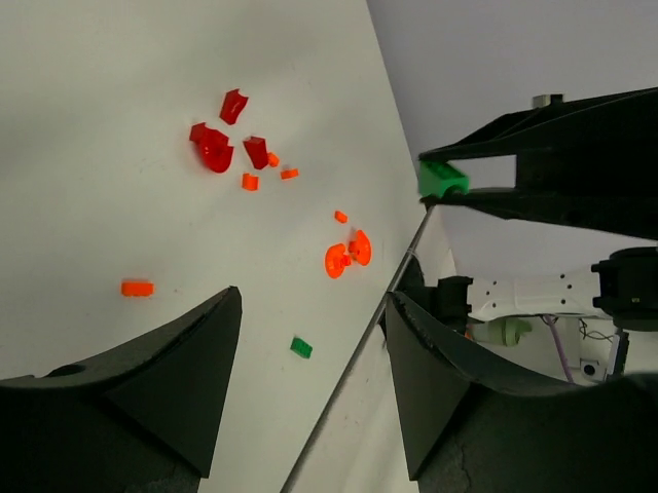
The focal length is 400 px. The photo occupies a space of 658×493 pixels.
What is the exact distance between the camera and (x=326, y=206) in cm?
57.7

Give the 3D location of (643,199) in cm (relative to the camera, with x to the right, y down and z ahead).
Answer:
(14.7, -2.3, 18.6)

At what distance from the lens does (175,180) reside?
0.370 metres

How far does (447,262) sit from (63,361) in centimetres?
85.8

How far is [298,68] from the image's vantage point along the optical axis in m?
0.534

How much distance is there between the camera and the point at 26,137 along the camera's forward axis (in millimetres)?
274

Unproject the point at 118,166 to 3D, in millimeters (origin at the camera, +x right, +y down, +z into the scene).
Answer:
(-171, -67, 327)

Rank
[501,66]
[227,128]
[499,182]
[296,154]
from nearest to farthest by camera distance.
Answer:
[227,128] < [296,154] < [501,66] < [499,182]

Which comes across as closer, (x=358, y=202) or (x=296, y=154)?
(x=296, y=154)

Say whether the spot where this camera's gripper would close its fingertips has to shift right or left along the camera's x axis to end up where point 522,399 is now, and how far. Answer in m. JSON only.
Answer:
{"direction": "right", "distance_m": 0.027}

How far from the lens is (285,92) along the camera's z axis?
1.669 feet

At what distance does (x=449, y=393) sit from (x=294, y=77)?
52.4 cm

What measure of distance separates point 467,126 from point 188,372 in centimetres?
82.1

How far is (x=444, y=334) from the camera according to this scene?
100mm

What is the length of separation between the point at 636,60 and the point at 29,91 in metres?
0.800

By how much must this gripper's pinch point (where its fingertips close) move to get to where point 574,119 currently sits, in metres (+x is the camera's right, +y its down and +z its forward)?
(0.127, -0.081, 0.046)

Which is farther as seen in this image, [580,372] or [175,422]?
[580,372]

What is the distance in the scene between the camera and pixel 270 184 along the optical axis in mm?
480

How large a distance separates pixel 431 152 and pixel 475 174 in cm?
68.9

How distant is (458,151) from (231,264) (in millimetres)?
276

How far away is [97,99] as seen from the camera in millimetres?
314

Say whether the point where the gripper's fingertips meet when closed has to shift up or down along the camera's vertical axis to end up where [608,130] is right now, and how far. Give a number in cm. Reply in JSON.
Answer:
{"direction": "up", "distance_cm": 7.3}

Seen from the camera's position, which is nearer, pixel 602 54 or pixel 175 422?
pixel 175 422

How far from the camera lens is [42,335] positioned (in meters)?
0.277

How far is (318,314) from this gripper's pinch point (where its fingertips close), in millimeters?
407

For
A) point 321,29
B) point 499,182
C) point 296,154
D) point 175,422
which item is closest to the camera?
point 175,422

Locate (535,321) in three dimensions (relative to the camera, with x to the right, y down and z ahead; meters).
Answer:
(0.571, 0.201, 1.099)
